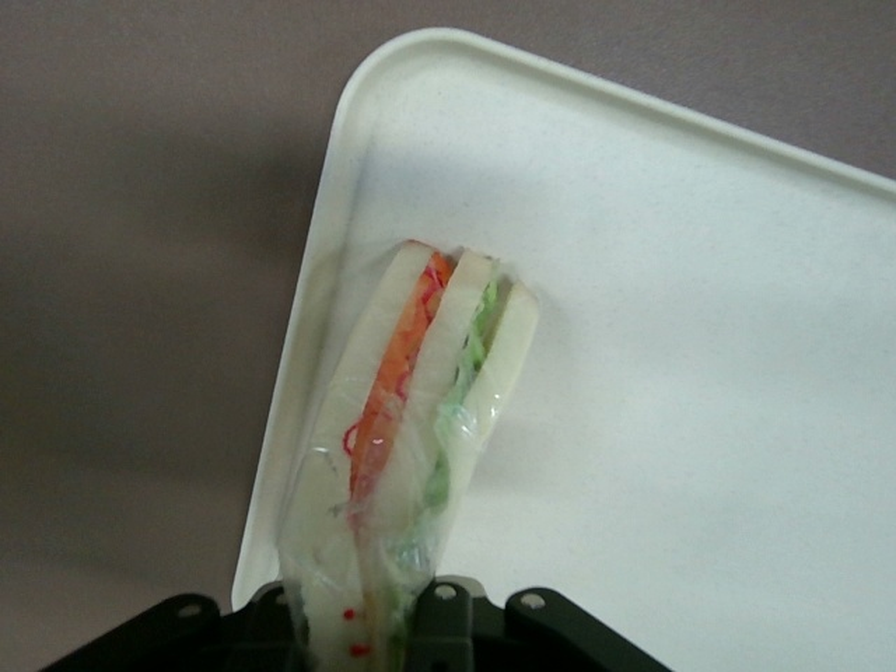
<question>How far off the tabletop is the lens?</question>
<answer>19.7 cm</answer>
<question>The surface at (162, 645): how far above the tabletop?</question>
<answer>12.4 cm</answer>
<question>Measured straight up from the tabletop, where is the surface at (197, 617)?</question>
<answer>11.6 cm</answer>
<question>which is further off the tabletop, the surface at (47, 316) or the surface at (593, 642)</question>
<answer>the surface at (593, 642)</answer>
